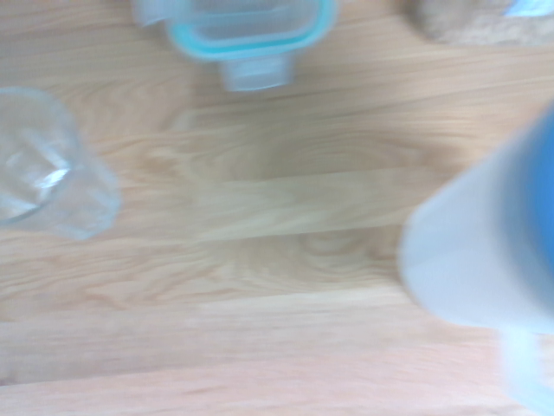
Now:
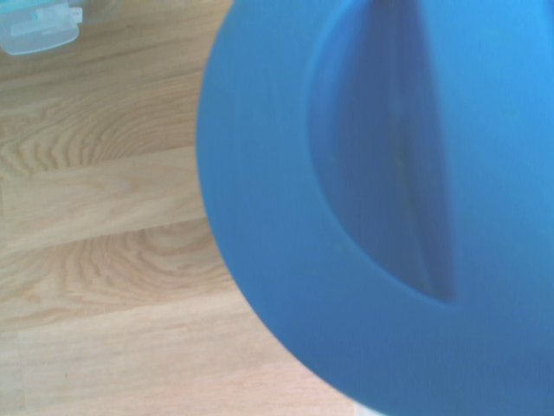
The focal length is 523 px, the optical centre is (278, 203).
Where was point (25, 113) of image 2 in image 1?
[217, 134]
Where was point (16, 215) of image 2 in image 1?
[205, 212]
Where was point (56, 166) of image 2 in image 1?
[239, 178]
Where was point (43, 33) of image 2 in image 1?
[257, 79]
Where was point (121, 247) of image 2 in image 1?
[284, 246]
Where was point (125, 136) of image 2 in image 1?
[292, 160]
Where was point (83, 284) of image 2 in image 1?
[253, 271]
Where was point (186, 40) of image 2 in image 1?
[345, 92]
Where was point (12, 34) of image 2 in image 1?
[234, 77]
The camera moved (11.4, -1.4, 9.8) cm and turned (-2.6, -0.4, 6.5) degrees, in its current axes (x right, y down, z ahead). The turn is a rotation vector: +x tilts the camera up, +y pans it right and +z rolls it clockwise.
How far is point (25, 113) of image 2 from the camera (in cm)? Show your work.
Same point in image 1: (217, 134)
Lens distortion: small
With the camera's turn undone = (217, 134) rotated by (2.6, 0.4, -6.5) degrees = (211, 117)
Parallax in x = 211 − 25 = 186 px
Pixels from centre = 211 − 278 = -67 px
Depth = (focal length × move right − pixels from centre × move ahead) ÷ parallax = (523 × 11.4 − (-67) × 9.8) ÷ 186 = (5962.2 − (-656.6)) ÷ 186 = 6618.8 ÷ 186 = 35.6 cm
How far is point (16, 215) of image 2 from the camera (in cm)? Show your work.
Same point in image 1: (205, 212)
Lens distortion: small
With the camera's turn undone = (205, 212) rotated by (2.6, 0.4, -6.5) degrees = (209, 196)
Parallax in x = 209 − 16 = 193 px
Pixels from centre = 209 − 278 = -69 px
Depth = (focal length × move right − pixels from centre × move ahead) ÷ parallax = (523 × 11.4 − (-69) × 9.8) ÷ 193 = (5962.2 − (-676.2)) ÷ 193 = 6638.4 ÷ 193 = 34.4 cm
